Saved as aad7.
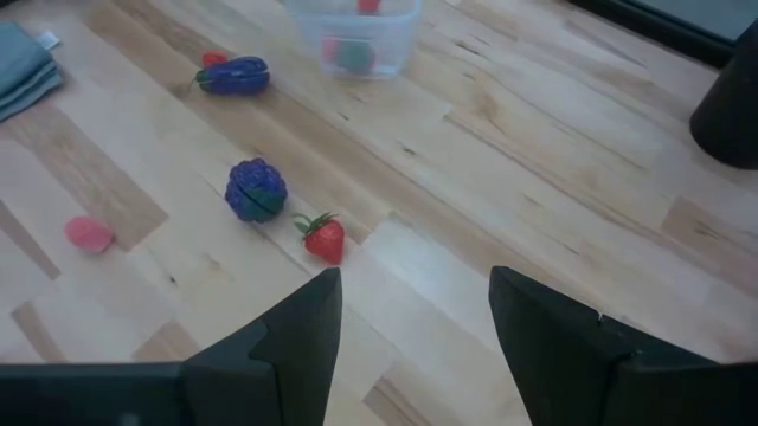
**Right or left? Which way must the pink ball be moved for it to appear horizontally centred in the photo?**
Right

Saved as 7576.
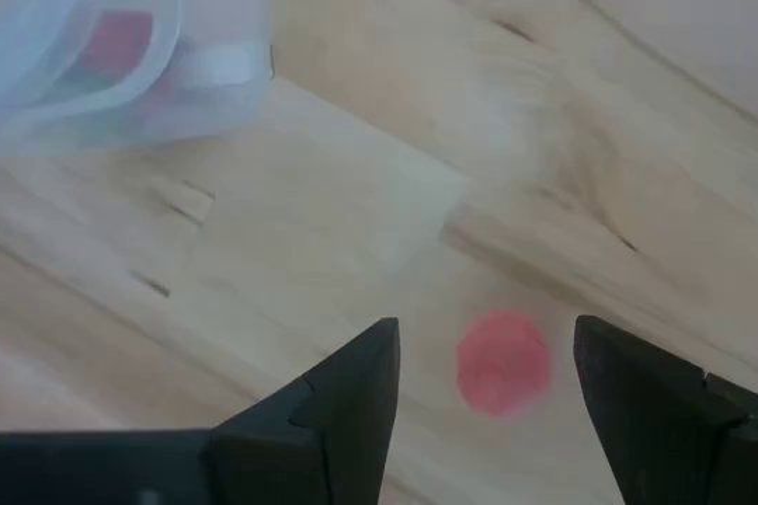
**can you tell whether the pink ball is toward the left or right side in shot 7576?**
Right

